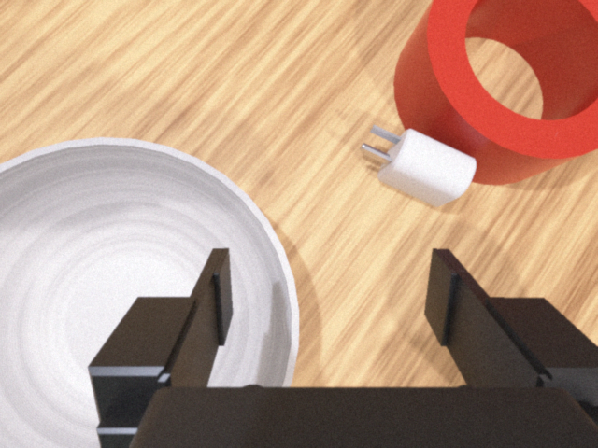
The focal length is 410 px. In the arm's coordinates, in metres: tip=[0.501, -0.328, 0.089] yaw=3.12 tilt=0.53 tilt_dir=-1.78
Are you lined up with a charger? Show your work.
Charger: pixel (421, 166)
Going straight down, the gripper lands at: (298, 286)
Error right in the image ~ 0.056 m
Error up in the image ~ 0.056 m
Image right, in the arm's axes = (cos(yaw), sin(yaw)) = (cos(3.12), sin(3.12)) = (-1.000, 0.022)
Image up, in the arm's axes = (-sin(yaw), cos(yaw)) = (-0.022, -1.000)
Move = error right * image right + error up * image up = 0.056 * (-1.000, 0.022) + 0.056 * (-0.022, -1.000) = (-0.057, -0.055) m
New position = tip + move = (0.501, -0.328) + (-0.057, -0.055) = (0.444, -0.383) m
Length of the move = sqrt((-0.057)**2 + (-0.055)**2) = 0.079 m
Lined up (within 0.02 m)? 0.079 >= 0.02, so no
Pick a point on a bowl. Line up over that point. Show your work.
Bowl: pixel (113, 252)
Going straight down, the gripper lands at: (298, 286)
Error right in the image ~ -0.094 m
Error up in the image ~ 0.017 m
Image right, in the arm's axes = (cos(yaw), sin(yaw)) = (cos(3.12), sin(3.12)) = (-1.000, 0.022)
Image up, in the arm's axes = (-sin(yaw), cos(yaw)) = (-0.022, -1.000)
Move = error right * image right + error up * image up = -0.094 * (-1.000, 0.022) + 0.017 * (-0.022, -1.000) = (0.094, -0.019) m
New position = tip + move = (0.501, -0.328) + (0.094, -0.019) = (0.595, -0.347) m
Length of the move = sqrt(0.094**2 + (-0.019)**2) = 0.096 m
Already lined up (within 0.02 m)? 0.096 >= 0.02, so no
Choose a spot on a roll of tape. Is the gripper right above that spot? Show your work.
Roll of tape: pixel (473, 115)
Going straight down, the gripper lands at: (298, 286)
Error right in the image ~ 0.077 m
Error up in the image ~ 0.079 m
Image right, in the arm's axes = (cos(yaw), sin(yaw)) = (cos(3.12), sin(3.12)) = (-1.000, 0.022)
Image up, in the arm's axes = (-sin(yaw), cos(yaw)) = (-0.022, -1.000)
Move = error right * image right + error up * image up = 0.077 * (-1.000, 0.022) + 0.079 * (-0.022, -1.000) = (-0.079, -0.077) m
New position = tip + move = (0.501, -0.328) + (-0.079, -0.077) = (0.422, -0.405) m
Length of the move = sqrt((-0.079)**2 + (-0.077)**2) = 0.110 m
Lined up (within 0.02 m)? 0.110 >= 0.02, so no
